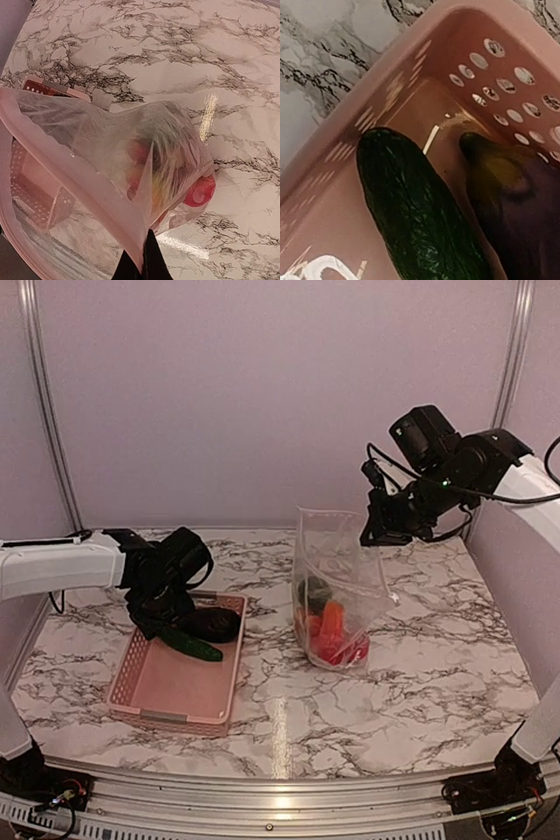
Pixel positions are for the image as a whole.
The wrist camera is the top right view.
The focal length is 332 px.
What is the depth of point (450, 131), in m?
0.18
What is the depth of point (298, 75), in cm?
16.6
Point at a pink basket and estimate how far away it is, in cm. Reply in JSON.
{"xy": [524, 27], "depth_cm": 9.9}
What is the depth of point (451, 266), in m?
0.13
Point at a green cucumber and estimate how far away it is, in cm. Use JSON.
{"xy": [426, 243], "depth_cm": 13.3}
